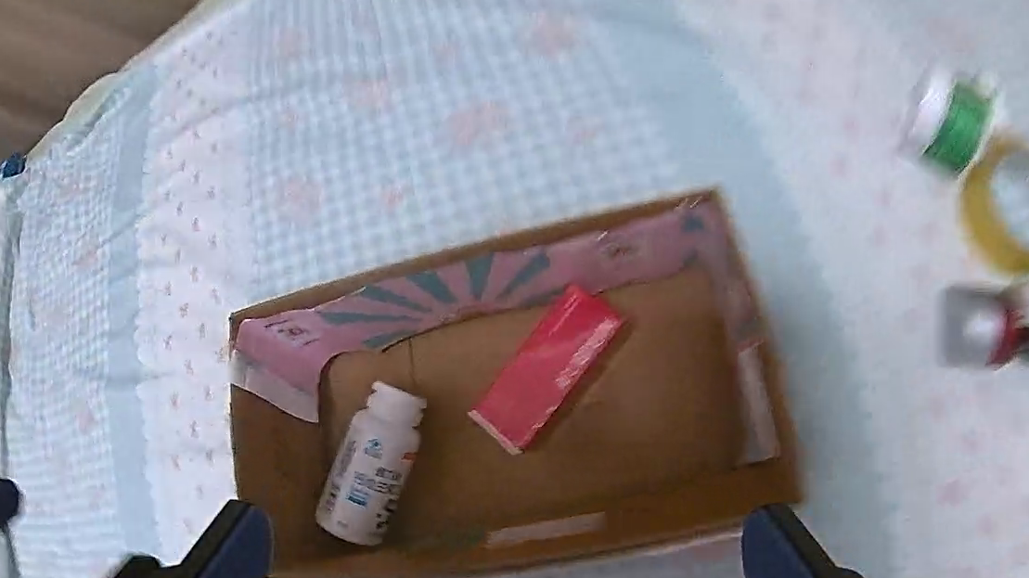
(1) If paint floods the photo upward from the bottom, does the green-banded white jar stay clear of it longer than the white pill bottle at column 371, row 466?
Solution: yes
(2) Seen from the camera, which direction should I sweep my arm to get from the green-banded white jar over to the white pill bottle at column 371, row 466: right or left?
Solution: left
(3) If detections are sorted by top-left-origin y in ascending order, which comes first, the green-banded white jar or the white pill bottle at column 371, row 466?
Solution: the green-banded white jar
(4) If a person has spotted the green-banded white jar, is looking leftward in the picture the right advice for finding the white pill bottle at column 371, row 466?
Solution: yes
